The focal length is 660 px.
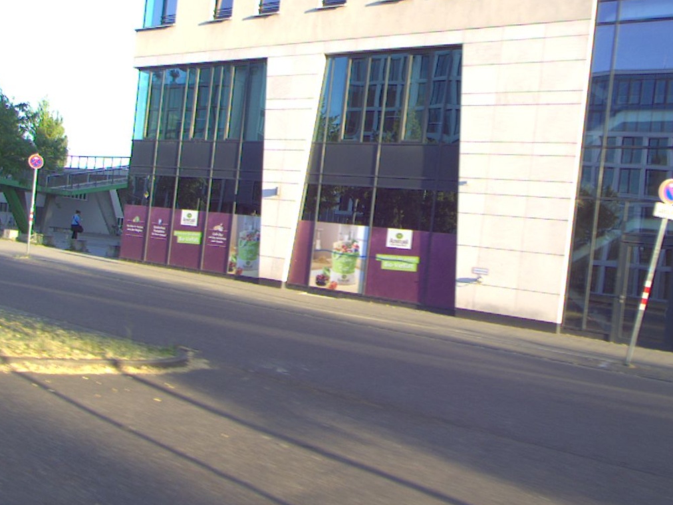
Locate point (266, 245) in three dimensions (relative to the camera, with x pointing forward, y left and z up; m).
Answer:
(20.36, 2.14, 0.19)

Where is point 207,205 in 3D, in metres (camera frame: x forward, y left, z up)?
(21.99, 4.25, 1.48)

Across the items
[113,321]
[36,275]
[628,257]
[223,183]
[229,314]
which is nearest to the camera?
[113,321]

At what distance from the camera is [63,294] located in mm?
13786

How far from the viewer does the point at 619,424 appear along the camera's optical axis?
23.4ft

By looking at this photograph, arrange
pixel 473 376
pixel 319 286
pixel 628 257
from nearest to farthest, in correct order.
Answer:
pixel 473 376
pixel 628 257
pixel 319 286

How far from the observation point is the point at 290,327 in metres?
12.3

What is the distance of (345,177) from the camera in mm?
19073

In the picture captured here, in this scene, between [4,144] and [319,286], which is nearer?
[319,286]

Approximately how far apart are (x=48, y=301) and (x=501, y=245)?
10.2m

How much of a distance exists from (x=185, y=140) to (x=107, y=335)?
1399 centimetres

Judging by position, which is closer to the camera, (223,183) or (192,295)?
(192,295)

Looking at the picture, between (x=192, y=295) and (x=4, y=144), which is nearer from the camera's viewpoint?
(x=192, y=295)

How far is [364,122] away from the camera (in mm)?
18823

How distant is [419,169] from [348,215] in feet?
8.39

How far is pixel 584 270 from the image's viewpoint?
18143mm

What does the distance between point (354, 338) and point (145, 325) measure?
357 centimetres

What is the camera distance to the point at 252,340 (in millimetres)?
10511

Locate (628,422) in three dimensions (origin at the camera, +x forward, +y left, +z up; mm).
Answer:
(7336, -3345, -1873)

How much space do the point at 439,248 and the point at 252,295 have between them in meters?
5.03

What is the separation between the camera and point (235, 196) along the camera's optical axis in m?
21.4

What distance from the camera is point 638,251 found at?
17411 millimetres

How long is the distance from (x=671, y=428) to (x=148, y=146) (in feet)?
67.3
